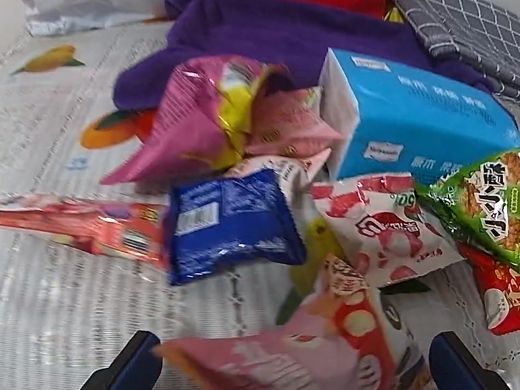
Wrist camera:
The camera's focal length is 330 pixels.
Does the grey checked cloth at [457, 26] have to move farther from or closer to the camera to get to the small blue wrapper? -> Closer.
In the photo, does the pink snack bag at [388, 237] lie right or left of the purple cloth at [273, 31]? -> Right.
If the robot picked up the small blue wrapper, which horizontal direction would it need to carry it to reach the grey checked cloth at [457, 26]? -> Right.
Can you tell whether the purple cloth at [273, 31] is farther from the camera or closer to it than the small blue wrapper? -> Farther.
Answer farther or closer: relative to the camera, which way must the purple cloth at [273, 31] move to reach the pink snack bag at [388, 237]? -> Closer.
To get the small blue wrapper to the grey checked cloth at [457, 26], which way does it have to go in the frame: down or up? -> Up.
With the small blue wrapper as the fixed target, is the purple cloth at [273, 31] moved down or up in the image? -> Down.
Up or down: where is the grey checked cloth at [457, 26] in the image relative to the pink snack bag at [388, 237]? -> Up.
